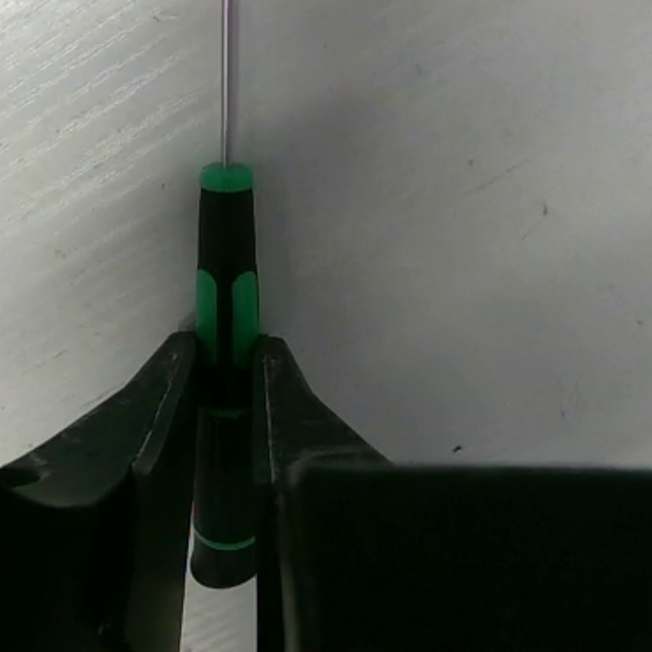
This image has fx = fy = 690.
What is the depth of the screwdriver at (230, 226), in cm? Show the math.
Physical size ≈ 1.0 cm
Edges: (199, 226), (254, 227)
Size in pixels = √((254 − 199)² + (227 − 226)²) = 55 px
Depth = focal length × physical size ÷ size in pixels = 690 × 1.0 ÷ 55 = 12.5 cm
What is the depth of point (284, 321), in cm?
14.9
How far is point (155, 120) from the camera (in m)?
0.13
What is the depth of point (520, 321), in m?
0.15
